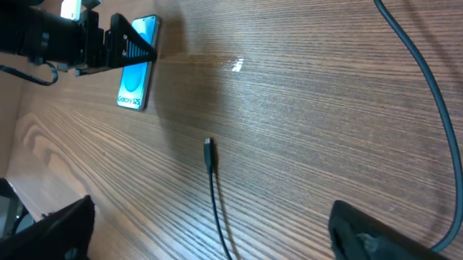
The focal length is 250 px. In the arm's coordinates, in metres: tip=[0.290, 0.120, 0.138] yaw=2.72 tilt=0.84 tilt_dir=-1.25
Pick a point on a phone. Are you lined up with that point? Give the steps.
Phone: at (132, 93)
Going straight down, the gripper lands at: (318, 183)
Gap right in the image ≈ -0.264 m
Gap up in the image ≈ 0.117 m
Image right, in the arm's axes = (cos(yaw), sin(yaw)) = (cos(2.72), sin(2.72)) = (-0.912, 0.409)
Image up, in the arm's axes = (-sin(yaw), cos(yaw)) = (-0.409, -0.912)
Move = gap right × image right + gap up × image up = -0.264 × (-0.912, 0.409) + 0.117 × (-0.409, -0.912) = (0.193, -0.215) m
Goal = tip + move = (0.290, 0.120) + (0.193, -0.215) = (0.483, -0.095) m
Distance to move = √(0.193² + (-0.215)²) = 0.289 m
Lined up (within 0.02 m)? 0.289 ≥ 0.02, so no
